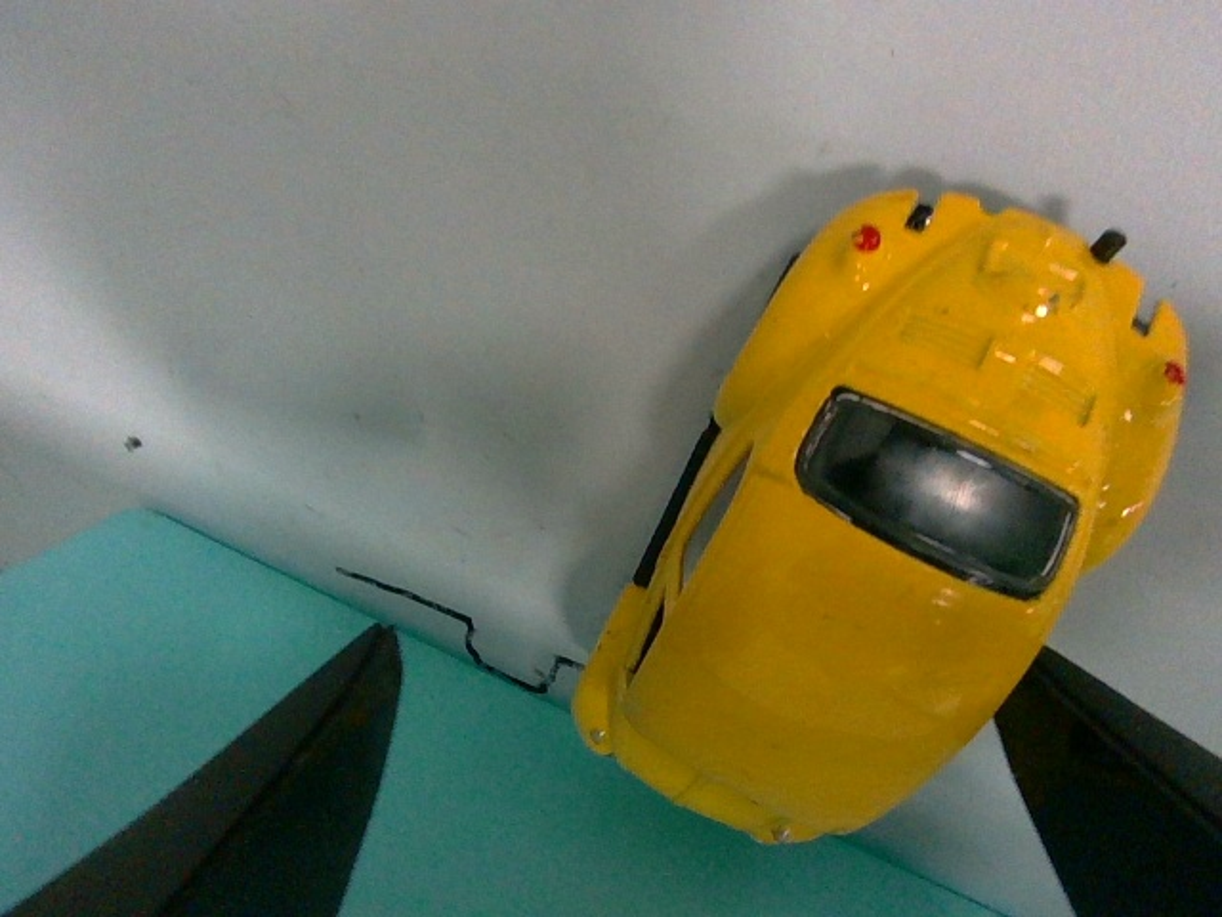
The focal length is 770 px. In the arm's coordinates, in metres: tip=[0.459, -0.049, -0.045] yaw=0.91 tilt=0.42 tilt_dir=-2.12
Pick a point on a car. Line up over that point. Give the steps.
Car: at (898, 526)
Going straight down, the gripper lands at: (677, 630)
Offset right in the picture ≈ 0.023 m
Offset up in the picture ≈ 0.029 m
Picture right, in the arm's axes = (cos(yaw), sin(yaw)) = (cos(0.91), sin(0.91)) = (0.614, 0.790)
Picture up, in the arm's axes = (-sin(yaw), cos(yaw)) = (-0.790, 0.614)
Move = offset right × picture right + offset up × picture up = 0.023 × (0.614, 0.790) + 0.029 × (-0.790, 0.614) = (-0.009, 0.036) m
Target = tip + move = (0.459, -0.049) + (-0.009, 0.036) = (0.450, -0.013) m
Length of the move = √((-0.009)² + 0.036²) = 0.037 m
Lined up before the move (within 0.02 m)? 0.037 ≥ 0.02, so no
